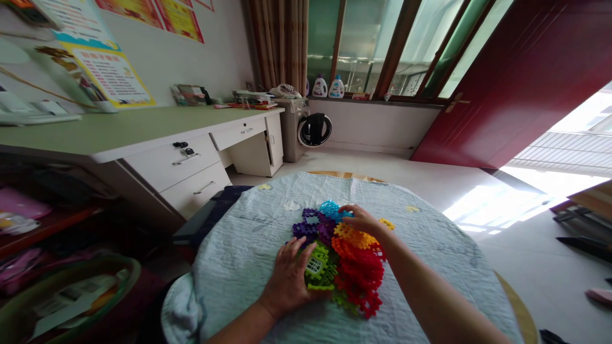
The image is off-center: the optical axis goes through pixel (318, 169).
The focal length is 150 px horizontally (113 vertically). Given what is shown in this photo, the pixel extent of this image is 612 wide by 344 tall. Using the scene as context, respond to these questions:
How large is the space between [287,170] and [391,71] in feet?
6.13

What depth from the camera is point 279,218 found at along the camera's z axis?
1.597 ft

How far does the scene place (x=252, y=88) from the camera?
170.8 centimetres

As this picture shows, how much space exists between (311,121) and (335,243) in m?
1.54

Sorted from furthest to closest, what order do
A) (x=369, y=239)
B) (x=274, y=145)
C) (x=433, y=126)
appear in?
1. (x=433, y=126)
2. (x=274, y=145)
3. (x=369, y=239)

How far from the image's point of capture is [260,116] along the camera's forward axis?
3.208 ft

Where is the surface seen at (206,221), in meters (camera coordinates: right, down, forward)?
(-0.369, 0.228, 0.489)

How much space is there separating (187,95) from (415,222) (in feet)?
5.24

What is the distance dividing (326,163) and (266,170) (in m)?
0.76

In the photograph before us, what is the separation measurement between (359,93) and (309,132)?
0.91 meters

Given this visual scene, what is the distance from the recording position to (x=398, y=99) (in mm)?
1844

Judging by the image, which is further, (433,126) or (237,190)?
(433,126)

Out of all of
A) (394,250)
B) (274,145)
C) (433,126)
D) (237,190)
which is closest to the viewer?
(394,250)

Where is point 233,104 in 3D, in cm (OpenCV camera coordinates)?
(-62.5, -63.3, 109.0)

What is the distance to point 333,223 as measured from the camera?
1.510 ft

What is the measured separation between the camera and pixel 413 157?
7.072 ft

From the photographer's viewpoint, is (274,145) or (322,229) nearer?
(322,229)

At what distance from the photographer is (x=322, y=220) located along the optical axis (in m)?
0.48

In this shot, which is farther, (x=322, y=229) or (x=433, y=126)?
(x=433, y=126)

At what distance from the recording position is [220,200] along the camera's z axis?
566mm

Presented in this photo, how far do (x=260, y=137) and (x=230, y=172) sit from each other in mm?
726

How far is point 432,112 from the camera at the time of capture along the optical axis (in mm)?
1886

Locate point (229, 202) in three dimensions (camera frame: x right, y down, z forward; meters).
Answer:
(-0.328, 0.163, 0.547)
